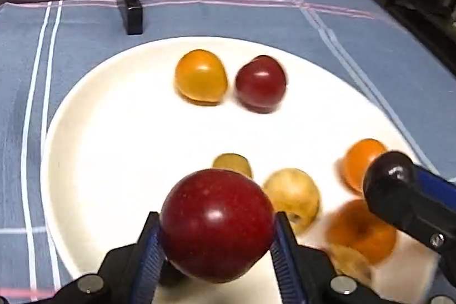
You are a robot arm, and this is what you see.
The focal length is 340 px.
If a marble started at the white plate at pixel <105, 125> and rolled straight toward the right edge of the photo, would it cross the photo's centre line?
yes

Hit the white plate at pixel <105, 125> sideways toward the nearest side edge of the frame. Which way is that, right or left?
left

